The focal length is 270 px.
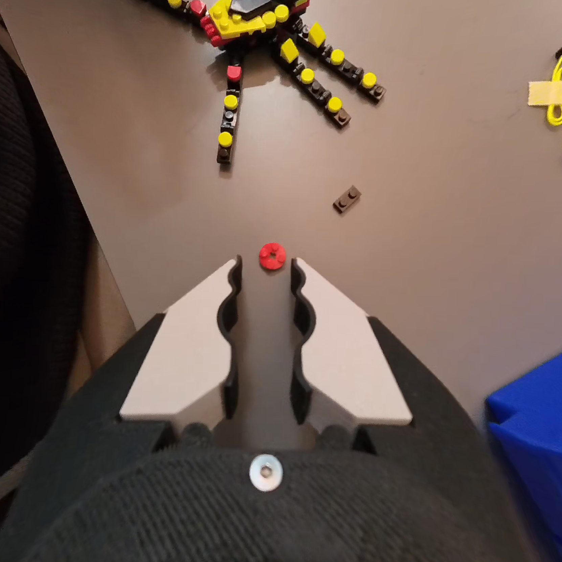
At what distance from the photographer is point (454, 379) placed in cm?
16.6

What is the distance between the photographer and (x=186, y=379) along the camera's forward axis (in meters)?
0.07

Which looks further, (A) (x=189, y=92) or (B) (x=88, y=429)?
(A) (x=189, y=92)

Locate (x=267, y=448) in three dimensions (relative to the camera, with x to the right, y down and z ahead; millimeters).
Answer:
(-8, 97, 157)

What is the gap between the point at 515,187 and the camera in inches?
6.98

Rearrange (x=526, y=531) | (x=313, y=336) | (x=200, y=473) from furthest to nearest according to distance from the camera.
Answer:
1. (x=526, y=531)
2. (x=313, y=336)
3. (x=200, y=473)

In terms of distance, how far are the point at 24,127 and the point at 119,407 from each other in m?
0.19

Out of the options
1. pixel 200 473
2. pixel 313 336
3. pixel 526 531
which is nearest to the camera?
pixel 200 473

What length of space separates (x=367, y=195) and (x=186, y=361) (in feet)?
0.48

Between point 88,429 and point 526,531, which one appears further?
point 526,531

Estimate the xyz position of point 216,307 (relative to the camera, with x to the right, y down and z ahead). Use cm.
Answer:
(-2.3, 1.0, 9.5)

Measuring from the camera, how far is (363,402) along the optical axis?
67mm

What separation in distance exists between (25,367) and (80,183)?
0.402 ft

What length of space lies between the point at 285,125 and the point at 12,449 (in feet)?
0.93

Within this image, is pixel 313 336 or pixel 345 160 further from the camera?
pixel 345 160

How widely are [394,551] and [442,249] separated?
165 millimetres

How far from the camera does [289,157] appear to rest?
0.17 meters

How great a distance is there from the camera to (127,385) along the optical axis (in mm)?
67

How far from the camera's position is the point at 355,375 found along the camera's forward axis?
0.240 feet

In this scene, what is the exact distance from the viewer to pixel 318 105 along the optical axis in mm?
174

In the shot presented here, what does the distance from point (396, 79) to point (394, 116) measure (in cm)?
2.4

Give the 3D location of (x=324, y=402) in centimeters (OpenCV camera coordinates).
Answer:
(1.1, 3.0, 6.8)

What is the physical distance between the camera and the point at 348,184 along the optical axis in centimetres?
17.2
